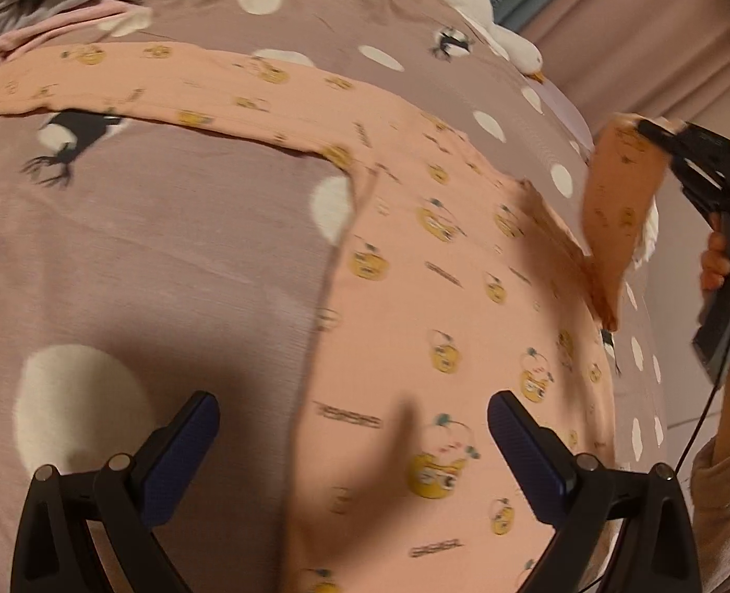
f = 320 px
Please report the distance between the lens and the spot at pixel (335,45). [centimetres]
Maybe 31.1 cm.
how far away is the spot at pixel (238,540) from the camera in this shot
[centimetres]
8.9 cm from the camera.
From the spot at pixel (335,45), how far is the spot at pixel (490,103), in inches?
Around 11.2 in.
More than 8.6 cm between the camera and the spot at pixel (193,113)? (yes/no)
Yes.
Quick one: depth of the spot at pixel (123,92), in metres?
It's about 0.142 m away.
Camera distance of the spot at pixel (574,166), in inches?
Looks like 20.5 in.
